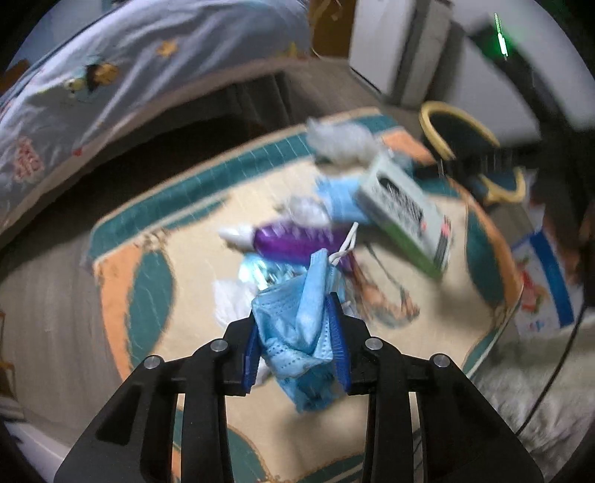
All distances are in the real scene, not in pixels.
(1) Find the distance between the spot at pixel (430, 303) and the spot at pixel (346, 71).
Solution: About 1.262 meters.
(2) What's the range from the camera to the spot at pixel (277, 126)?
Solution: About 0.556 meters.
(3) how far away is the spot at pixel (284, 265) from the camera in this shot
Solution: About 0.217 meters.
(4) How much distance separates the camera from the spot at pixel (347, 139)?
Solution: About 0.258 meters.
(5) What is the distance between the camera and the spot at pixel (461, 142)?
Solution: About 0.404 meters.
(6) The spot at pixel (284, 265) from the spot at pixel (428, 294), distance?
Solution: About 0.155 meters.
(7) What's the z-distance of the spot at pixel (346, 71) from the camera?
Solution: About 0.958 meters.
